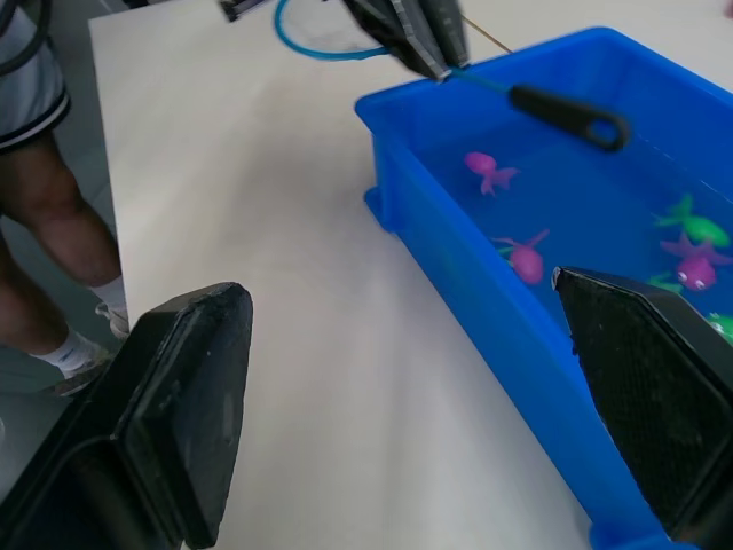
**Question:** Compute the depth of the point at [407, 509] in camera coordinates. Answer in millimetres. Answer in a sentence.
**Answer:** The estimated depth of the point at [407, 509] from the camera is 207 mm.

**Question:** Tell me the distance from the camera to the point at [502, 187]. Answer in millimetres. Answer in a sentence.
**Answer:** The z-distance from the camera to the point at [502, 187] is 305 mm.

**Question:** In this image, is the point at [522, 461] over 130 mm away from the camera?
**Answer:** Yep.

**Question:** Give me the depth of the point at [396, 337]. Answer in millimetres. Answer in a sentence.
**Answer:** From where the picture was taken, the point at [396, 337] is about 263 mm away.

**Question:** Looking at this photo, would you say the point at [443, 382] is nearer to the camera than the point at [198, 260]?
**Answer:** Yep.

